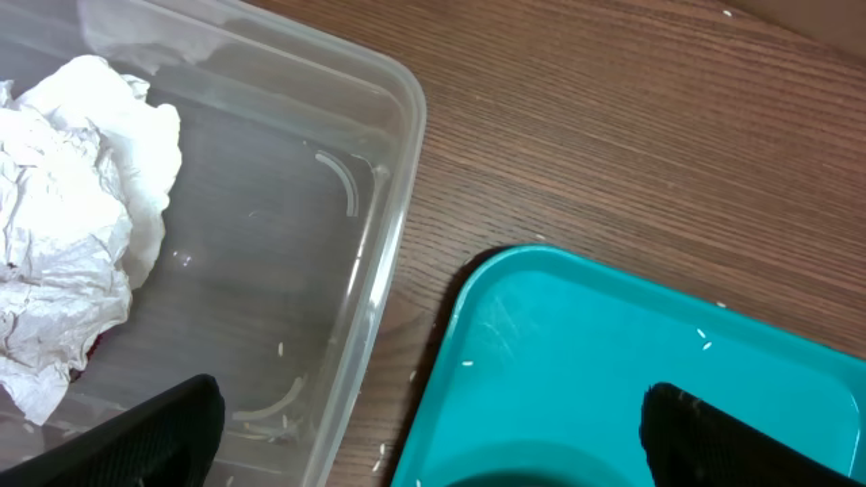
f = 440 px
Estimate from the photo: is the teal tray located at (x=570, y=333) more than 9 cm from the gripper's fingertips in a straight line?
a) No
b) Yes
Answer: b
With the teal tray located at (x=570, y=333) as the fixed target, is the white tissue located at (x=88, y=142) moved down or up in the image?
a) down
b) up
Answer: a
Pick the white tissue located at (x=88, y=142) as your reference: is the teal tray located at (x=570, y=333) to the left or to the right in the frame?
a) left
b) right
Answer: b
